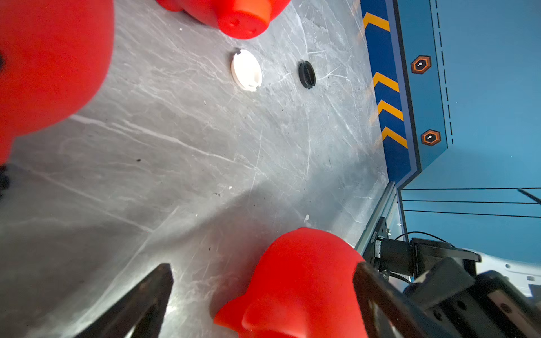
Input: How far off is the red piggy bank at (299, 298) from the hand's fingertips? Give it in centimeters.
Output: 3.3 centimeters.
